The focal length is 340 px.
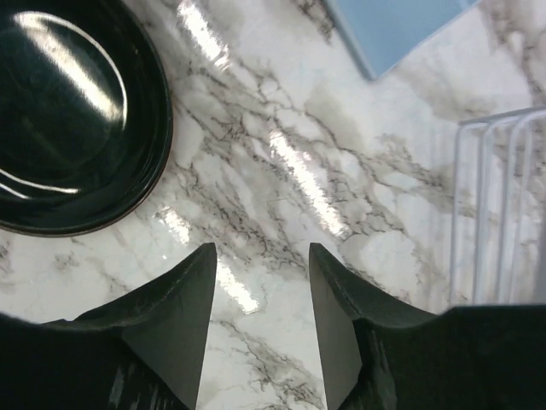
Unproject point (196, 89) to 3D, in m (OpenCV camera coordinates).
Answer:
(-0.051, -0.075, 0.215)

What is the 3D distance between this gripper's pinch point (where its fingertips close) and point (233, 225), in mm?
99

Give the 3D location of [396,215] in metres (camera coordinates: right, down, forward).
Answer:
(0.094, 0.007, 0.261)

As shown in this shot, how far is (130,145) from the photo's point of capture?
208 millimetres

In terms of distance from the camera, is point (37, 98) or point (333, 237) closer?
point (37, 98)

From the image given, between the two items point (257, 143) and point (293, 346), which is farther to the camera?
point (293, 346)

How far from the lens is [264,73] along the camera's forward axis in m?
0.22

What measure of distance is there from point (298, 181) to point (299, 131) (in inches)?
1.38

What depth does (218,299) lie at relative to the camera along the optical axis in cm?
26.0

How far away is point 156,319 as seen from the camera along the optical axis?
2.98 inches

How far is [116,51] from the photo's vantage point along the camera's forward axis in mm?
188

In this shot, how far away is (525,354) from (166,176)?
22.2 centimetres

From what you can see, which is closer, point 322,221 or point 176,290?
point 176,290

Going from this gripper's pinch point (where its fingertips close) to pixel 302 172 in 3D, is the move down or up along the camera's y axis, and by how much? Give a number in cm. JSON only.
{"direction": "up", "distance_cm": 4.4}

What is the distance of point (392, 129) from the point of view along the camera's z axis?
0.24 metres

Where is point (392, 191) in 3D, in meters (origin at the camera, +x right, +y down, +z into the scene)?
(0.089, -0.011, 0.255)

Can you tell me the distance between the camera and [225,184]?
0.23 meters

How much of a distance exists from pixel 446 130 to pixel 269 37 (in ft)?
0.48

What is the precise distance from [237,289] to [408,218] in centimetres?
14.5

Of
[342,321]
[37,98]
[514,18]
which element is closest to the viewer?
[342,321]

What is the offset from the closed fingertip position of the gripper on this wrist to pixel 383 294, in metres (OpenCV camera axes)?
(0.035, 0.004, -0.060)

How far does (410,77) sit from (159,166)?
18.0 cm

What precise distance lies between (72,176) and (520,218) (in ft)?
1.12

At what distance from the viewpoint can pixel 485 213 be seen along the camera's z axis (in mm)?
273

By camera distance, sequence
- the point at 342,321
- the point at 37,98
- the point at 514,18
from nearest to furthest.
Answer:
the point at 342,321, the point at 37,98, the point at 514,18

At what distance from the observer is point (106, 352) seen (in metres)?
0.05

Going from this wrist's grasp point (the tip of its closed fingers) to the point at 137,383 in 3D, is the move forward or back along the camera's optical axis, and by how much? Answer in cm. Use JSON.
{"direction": "back", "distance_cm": 8.2}
